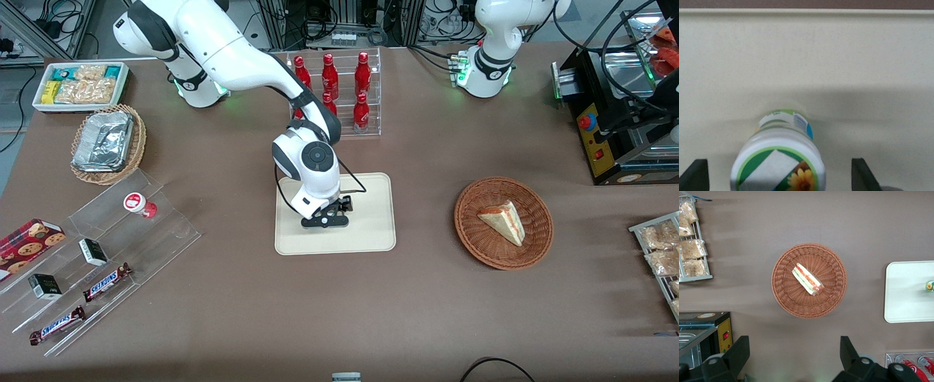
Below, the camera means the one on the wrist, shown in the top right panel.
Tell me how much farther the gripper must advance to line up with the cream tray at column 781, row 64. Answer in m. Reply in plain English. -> The along-axis distance from the fingertips to the cream tray at column 781, row 64 works out to 0.066 m.
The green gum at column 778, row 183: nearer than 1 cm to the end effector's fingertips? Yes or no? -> no
